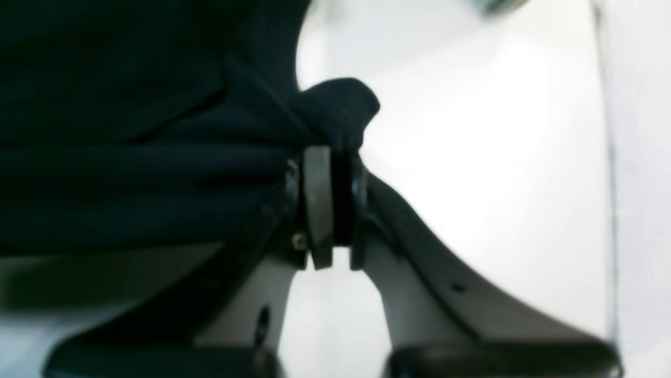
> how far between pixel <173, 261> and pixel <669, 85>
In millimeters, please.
roughly 481 mm
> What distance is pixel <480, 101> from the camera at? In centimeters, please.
roughly 22.6 cm
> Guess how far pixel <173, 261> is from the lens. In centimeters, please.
roughly 14.2 cm
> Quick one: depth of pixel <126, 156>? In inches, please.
roughly 5.2 in
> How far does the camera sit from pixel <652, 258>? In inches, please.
roughly 10.7 in
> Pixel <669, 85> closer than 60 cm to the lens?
yes
